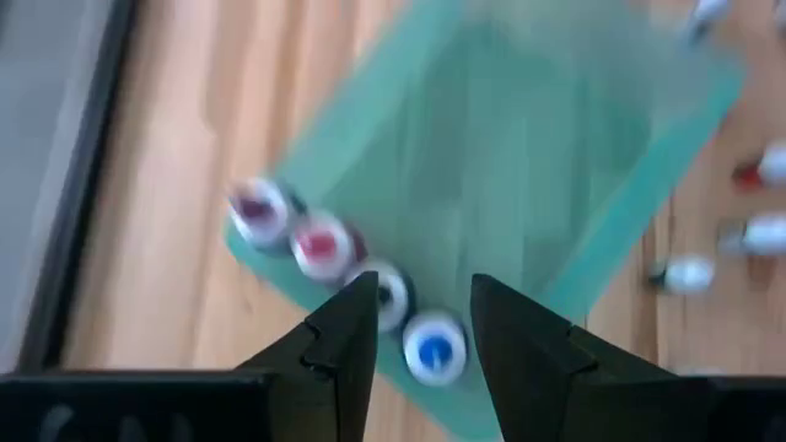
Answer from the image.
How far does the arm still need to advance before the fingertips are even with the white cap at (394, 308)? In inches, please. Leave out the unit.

2.5

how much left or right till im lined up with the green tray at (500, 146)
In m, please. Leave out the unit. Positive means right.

0.066

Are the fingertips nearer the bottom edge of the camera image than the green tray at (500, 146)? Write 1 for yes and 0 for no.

1

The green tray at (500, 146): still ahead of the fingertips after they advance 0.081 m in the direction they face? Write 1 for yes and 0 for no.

1

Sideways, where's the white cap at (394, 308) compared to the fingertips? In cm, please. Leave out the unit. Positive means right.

-1.1

